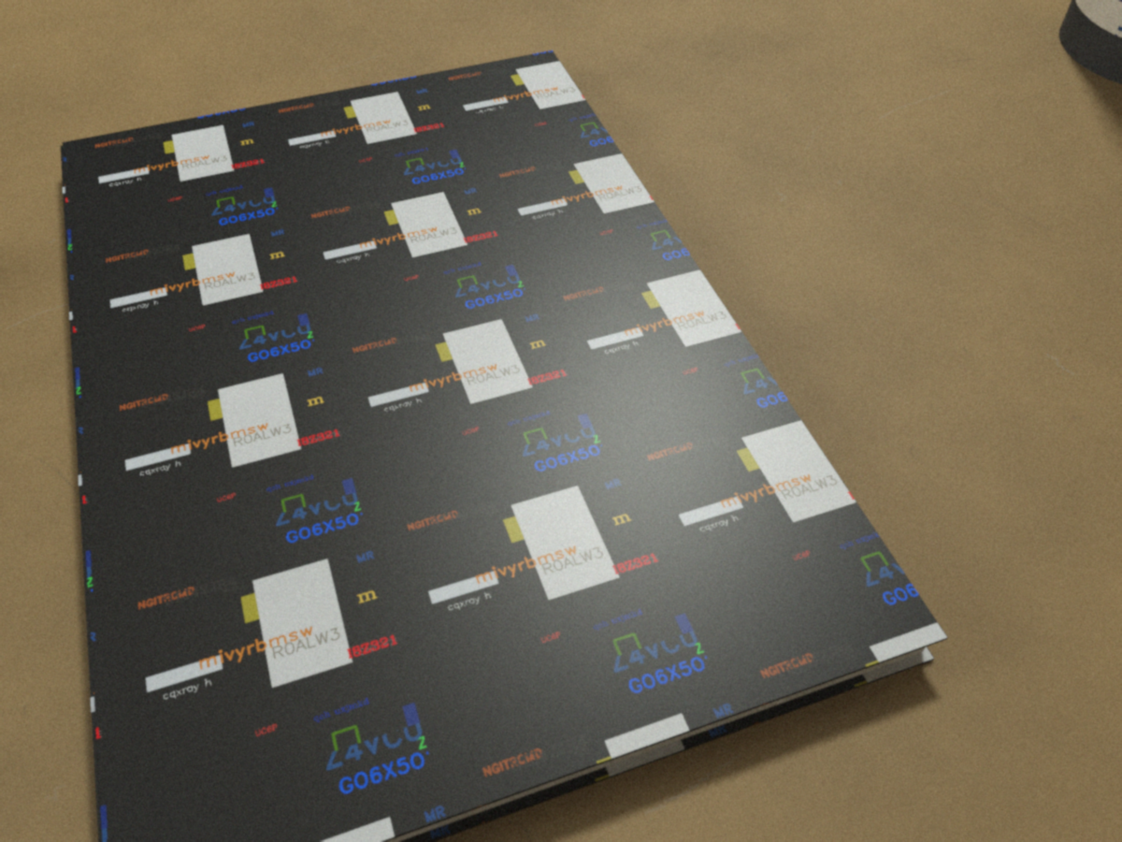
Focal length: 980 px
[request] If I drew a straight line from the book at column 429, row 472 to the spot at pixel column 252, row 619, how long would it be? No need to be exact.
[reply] 49mm
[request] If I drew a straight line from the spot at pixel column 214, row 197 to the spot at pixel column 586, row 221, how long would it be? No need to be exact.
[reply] 109mm
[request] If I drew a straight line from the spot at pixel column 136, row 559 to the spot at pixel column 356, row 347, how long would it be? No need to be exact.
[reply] 73mm
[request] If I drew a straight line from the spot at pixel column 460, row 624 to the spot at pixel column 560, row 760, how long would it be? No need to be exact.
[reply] 34mm
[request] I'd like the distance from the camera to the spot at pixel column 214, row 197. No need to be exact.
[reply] 285mm
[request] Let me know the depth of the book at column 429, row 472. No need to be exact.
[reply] 222mm
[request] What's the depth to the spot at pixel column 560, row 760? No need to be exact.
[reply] 180mm
